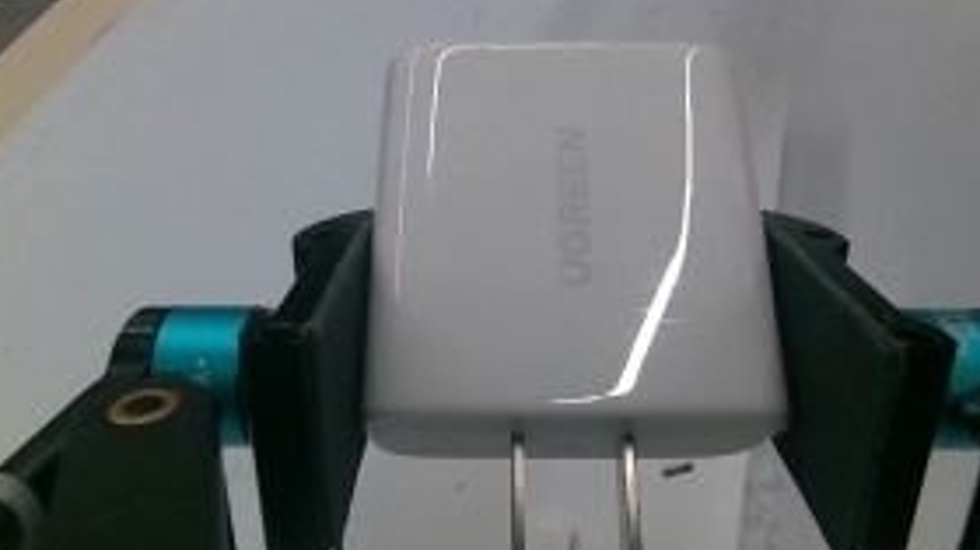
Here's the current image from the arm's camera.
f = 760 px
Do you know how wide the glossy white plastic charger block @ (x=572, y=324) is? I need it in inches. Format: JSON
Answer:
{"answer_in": 1.9}
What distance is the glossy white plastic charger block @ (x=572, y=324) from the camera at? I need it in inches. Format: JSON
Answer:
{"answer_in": 3.6}
